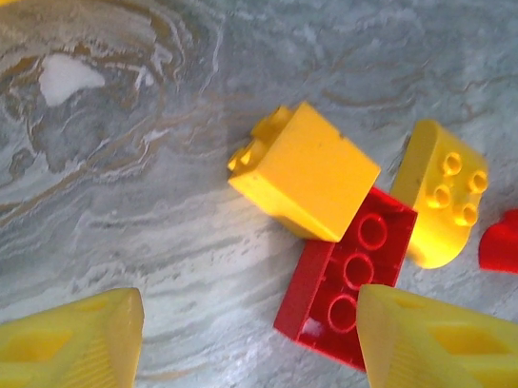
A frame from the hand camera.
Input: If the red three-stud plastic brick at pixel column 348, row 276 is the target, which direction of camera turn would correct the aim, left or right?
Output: right
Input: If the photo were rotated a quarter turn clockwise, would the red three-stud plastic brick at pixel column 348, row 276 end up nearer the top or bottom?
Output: bottom
